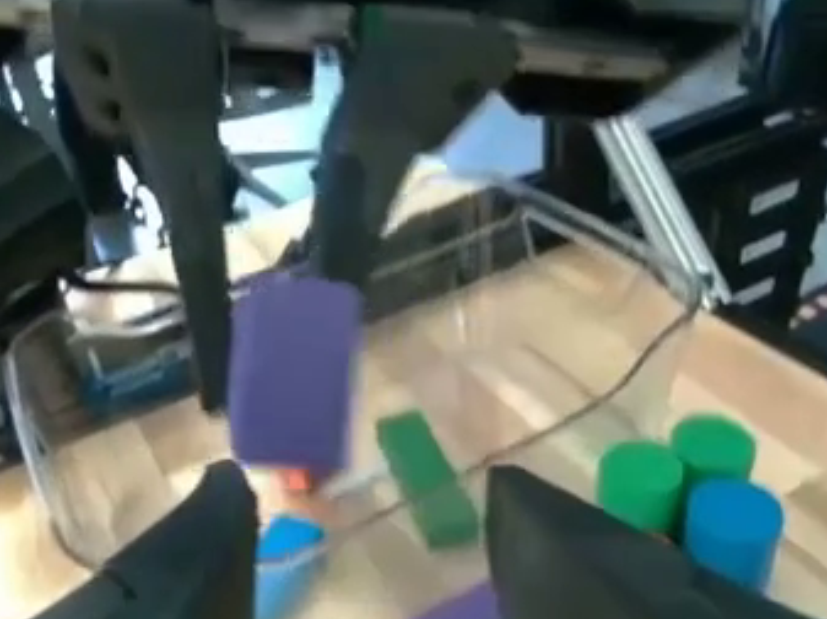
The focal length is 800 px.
What's the remaining forward stroke to the purple block at (298, 313)? I need it in m. Digits only.
Answer: 0.039
What is the fingertip distance to the green block at (445, 517)? I need it in m. Digits only.
Answer: 0.259
Compute the lateral displacement of the purple block at (298, 313) from the center of the fingertips. I need it in m. Digits only. Positive means right.
Answer: -0.010
Report the purple block at (298, 313)'s offset above or below the gripper's aim line in the gripper's own frame. I need it in m. Digits only. Use signs: + is up.
Answer: +0.016
